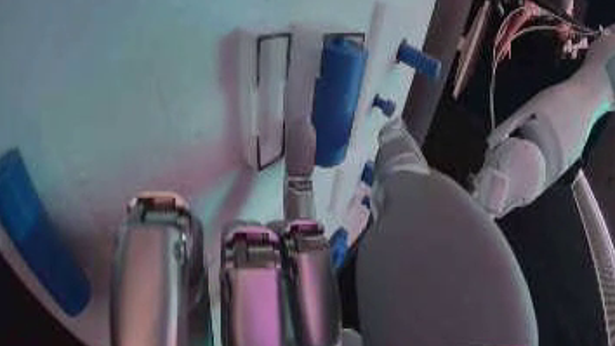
What's the range from the camera to the blue cylinder @ (336, 86)?
11.6 centimetres

open gripper how much for the blue cylinder @ (336, 86)?
2.3 centimetres

